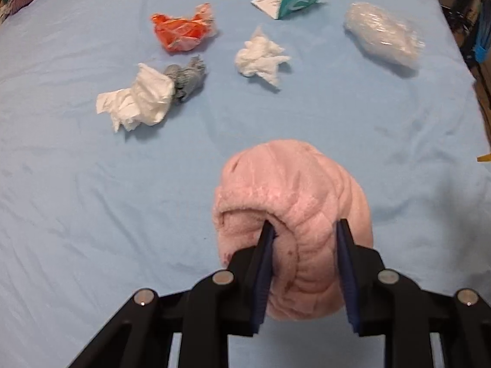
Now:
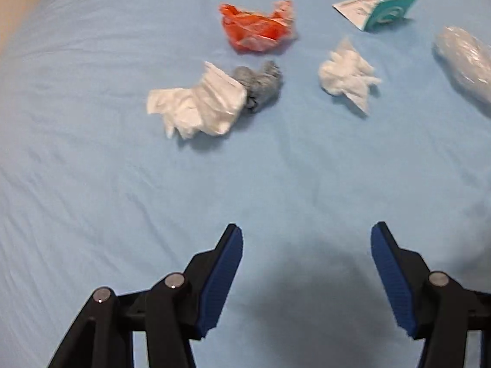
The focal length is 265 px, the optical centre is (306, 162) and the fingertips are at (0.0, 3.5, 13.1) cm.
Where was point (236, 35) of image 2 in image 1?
[167, 39]
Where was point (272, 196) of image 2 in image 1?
[202, 168]
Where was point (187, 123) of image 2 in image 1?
[128, 116]
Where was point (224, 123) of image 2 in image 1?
[159, 113]
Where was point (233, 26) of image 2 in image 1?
[163, 32]
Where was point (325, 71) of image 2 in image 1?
[240, 58]
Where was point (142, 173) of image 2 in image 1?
[98, 168]
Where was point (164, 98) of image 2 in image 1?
[109, 99]
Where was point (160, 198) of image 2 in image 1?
[114, 186]
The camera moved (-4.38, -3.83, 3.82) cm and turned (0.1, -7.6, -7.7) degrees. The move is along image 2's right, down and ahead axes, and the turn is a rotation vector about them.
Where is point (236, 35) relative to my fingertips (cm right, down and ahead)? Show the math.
Match in image 1: (167, 39)
Lens distortion: too large to triangulate
Depth: about 29.0 cm
Right of the camera: about -8.5 cm
Down from the camera: about -15.5 cm
From the fingertips = (right, down, depth) - fingertips = (-8.5, -15.5, 29.0) - (0.0, 3.5, 13.1) = (-8.5, -19.0, 15.9) cm
Between the fingers? no
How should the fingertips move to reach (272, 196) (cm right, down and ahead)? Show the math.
Match in image 1: (202, 168)
Lens distortion: small
With the camera's turn undone = (202, 168) rotated by (-0.1, 7.6, 7.7) degrees = (241, 157)
Parallax in y = 157 - 196 = -39 px
Pixels from centre = 157 - 162 = -5 px
Depth = (focal length * move down - pixels from centre * move ahead) / parallax = (265 * (-3.83) - (-5) * 3.82) / (-39) = (-1014.95 - (-19.1)) / (-39) = -995.85 / (-39) = 25.5 cm
Right of the camera = (x - centre x) * depth / focal length = (272 - 306) * 25.5 / 265 = -3.3 cm
Down from the camera = (y - centre y) * depth / focal length = (196 - 162) * 25.5 / 265 = 3.3 cm
From the fingertips = (right, down, depth) - fingertips = (-3.3, 3.3, 25.5) - (0.0, 3.5, 13.1) = (-3.3, -0.2, 12.4) cm
Between the fingers? no
